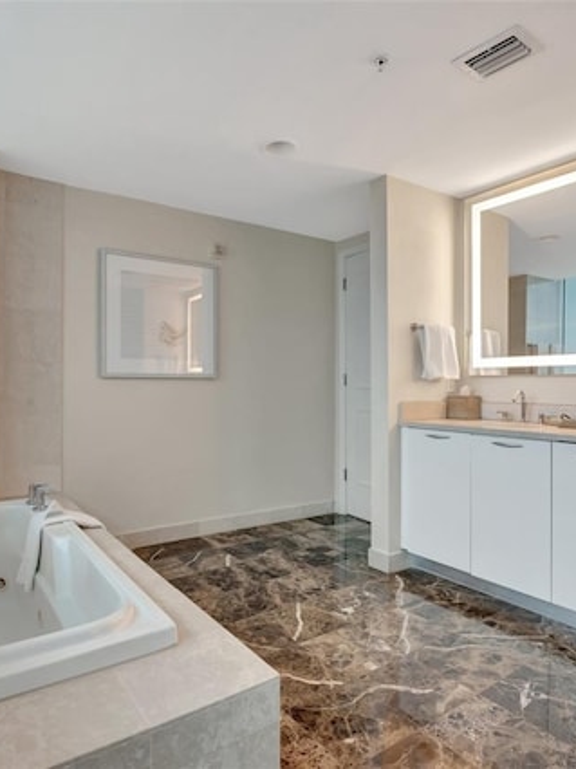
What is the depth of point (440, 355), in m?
2.959
